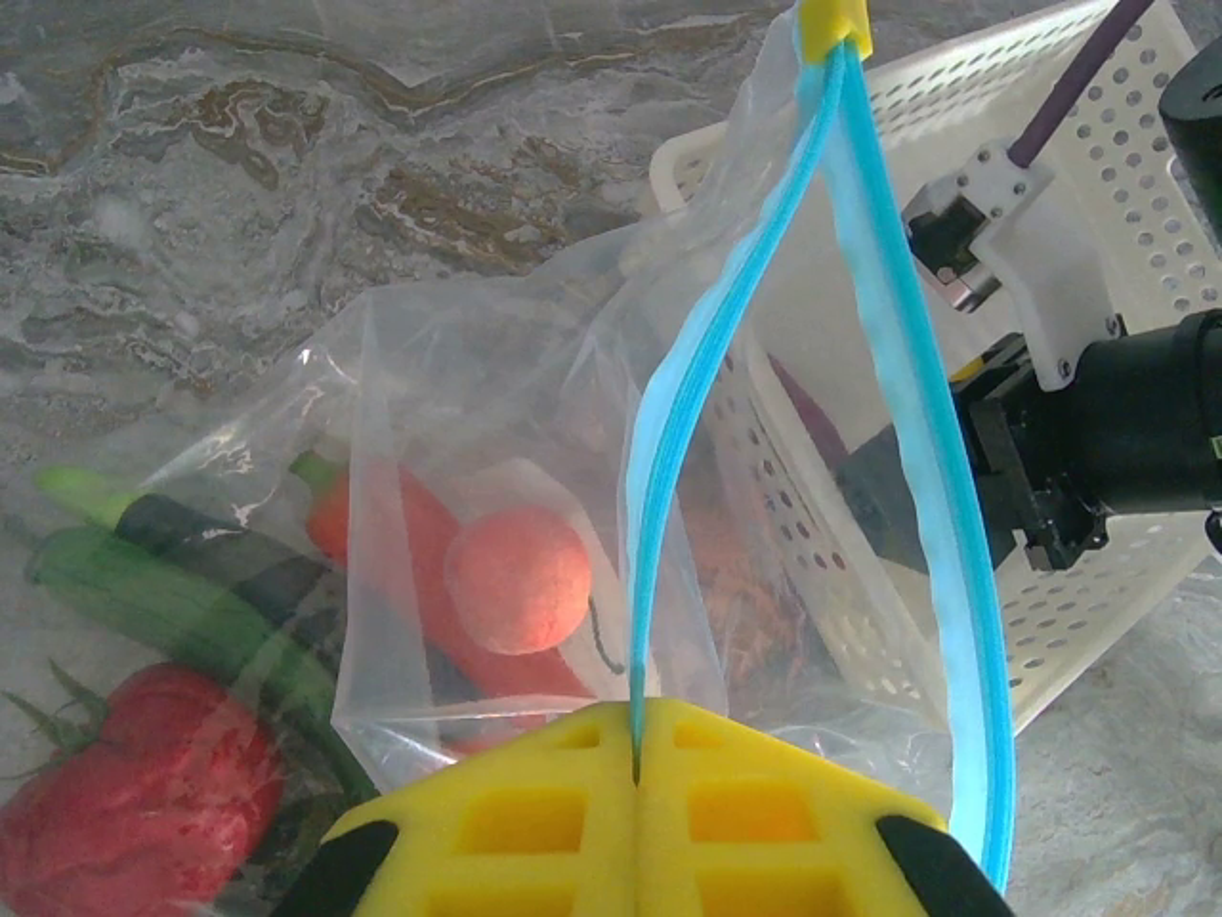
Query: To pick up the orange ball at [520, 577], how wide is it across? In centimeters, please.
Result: Around 4.6cm
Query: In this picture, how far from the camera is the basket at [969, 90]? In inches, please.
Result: Around 15.8in
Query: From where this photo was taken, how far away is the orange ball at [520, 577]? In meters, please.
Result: Around 0.242m
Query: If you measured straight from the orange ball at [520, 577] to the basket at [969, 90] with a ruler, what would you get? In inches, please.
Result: Around 14.2in
